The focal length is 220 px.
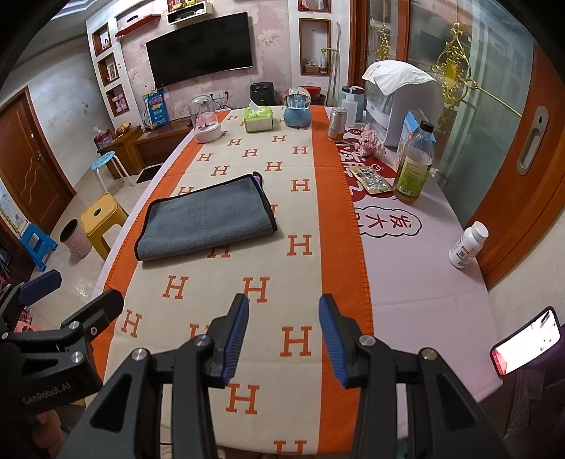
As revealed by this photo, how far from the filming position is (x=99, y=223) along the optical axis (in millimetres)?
940

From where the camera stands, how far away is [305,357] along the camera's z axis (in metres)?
0.278

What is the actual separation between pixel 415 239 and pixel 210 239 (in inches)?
16.18

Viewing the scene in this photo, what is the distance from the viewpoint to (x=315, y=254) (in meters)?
0.384

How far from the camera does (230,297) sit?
0.341 m

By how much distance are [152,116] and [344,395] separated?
2.827 metres

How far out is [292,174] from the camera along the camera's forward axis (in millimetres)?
530

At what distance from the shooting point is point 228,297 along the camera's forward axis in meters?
0.340

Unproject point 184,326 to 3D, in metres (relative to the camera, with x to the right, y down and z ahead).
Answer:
(-0.162, 0.137, 0.309)

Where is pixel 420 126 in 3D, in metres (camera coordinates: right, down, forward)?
(0.284, -0.243, 0.335)

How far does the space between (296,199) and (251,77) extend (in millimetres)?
2018

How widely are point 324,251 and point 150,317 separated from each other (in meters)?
0.341

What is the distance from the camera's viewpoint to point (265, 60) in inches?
60.78

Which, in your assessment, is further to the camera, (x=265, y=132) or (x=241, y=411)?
(x=265, y=132)

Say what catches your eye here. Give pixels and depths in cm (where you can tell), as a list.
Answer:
- pill bottle (468, 245): 29.9 cm
- oil bottle (413, 164): 38.0 cm
- white appliance (403, 102): 46.9 cm
- phone (526, 340)

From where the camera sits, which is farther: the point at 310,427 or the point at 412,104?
the point at 412,104

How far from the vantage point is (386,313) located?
1.014ft

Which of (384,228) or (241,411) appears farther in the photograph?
(384,228)
